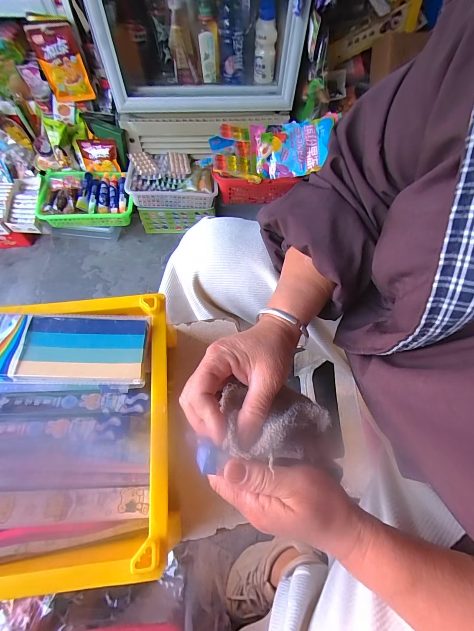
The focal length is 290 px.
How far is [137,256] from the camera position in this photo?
0.956 meters

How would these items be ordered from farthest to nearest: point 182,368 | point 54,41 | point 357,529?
point 54,41, point 182,368, point 357,529

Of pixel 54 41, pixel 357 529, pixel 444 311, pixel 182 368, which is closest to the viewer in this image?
pixel 444 311

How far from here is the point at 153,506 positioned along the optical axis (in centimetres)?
22.5

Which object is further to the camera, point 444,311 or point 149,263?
point 149,263

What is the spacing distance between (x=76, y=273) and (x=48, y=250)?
137 millimetres

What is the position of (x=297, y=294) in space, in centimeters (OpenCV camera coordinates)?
(6.0, -2.0, 28.8)

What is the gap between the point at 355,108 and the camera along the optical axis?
0.266 metres

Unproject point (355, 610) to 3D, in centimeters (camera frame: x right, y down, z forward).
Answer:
(9.8, 24.6, 24.4)

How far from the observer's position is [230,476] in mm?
217

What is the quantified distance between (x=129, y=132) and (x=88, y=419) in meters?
0.917

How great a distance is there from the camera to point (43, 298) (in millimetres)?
875

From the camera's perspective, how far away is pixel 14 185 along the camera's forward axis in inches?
34.88

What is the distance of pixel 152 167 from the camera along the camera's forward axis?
2.916ft

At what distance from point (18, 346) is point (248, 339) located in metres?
0.207

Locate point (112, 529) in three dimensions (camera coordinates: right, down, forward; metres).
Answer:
(-0.108, 0.187, 0.256)

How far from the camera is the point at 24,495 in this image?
9.48 inches

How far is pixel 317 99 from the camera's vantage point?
0.863 m

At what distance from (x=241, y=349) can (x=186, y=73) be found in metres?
0.961

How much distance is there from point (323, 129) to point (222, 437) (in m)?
0.907

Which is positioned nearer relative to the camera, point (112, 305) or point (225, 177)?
point (112, 305)

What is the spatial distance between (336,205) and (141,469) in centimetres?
31.0

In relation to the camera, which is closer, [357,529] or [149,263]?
[357,529]
